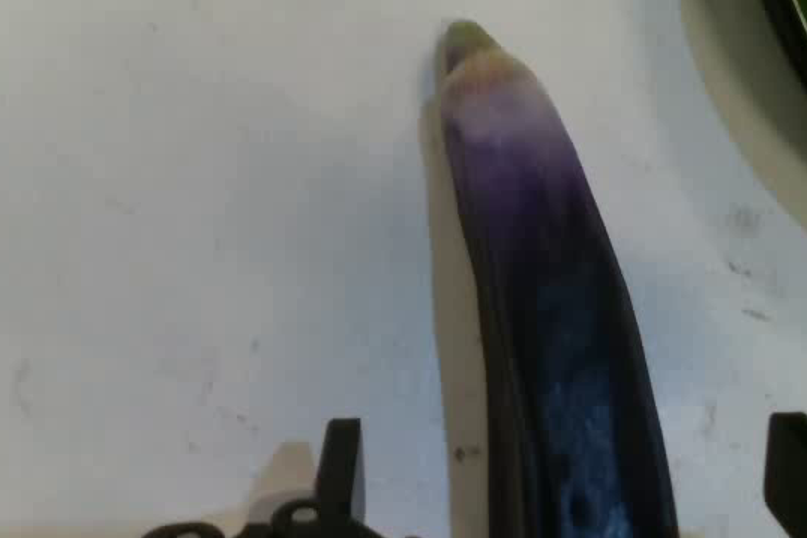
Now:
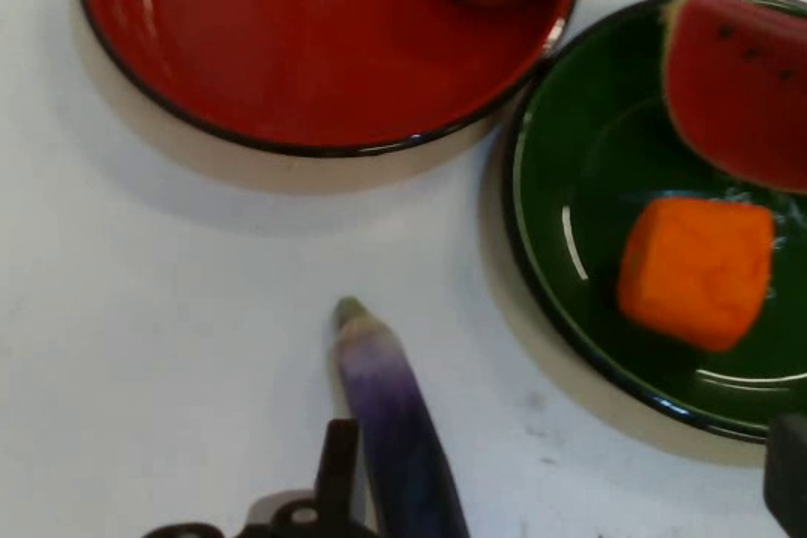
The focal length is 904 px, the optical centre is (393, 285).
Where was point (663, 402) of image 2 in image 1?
out of view
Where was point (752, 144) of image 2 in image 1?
out of view
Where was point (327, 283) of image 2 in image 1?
[431, 1]
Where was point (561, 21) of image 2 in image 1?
out of view
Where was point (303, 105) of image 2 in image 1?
out of view
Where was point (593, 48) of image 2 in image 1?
out of view
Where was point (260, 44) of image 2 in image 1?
out of view
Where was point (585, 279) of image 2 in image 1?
out of view
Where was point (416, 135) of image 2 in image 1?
out of view
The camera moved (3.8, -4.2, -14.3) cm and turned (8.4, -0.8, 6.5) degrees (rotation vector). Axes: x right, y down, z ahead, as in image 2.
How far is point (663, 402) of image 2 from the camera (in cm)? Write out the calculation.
In image 1: out of view, so can't triangulate
Estimated depth ≈ 36.4 cm
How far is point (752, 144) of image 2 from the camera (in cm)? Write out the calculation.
In image 1: out of view, so can't triangulate
Estimated depth ≈ 41.1 cm
